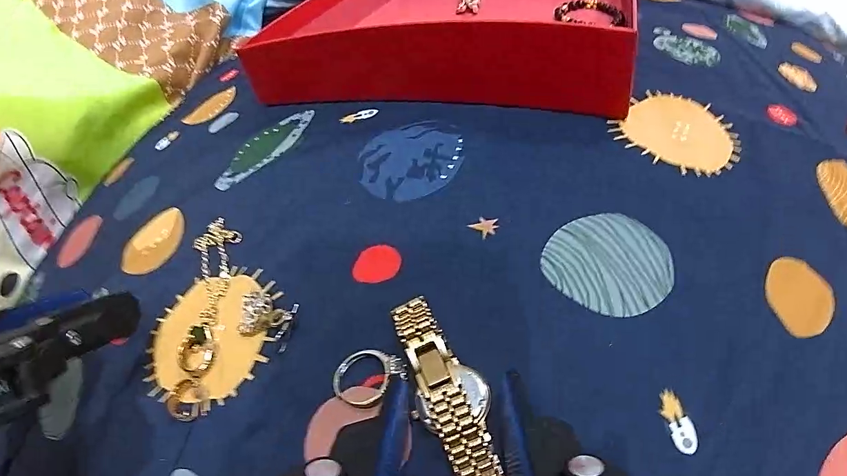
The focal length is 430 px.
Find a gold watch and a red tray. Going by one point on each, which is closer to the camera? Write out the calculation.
Gold watch: pixel (450, 412), depth ~ 12.0 cm
Red tray: pixel (385, 33), depth ~ 19.0 cm
Comparison: 12.0 < 19.0
Answer: gold watch
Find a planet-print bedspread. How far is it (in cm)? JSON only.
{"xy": [737, 282], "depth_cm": 13.3}
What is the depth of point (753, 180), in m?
0.160
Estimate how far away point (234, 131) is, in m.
0.251
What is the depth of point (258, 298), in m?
0.162
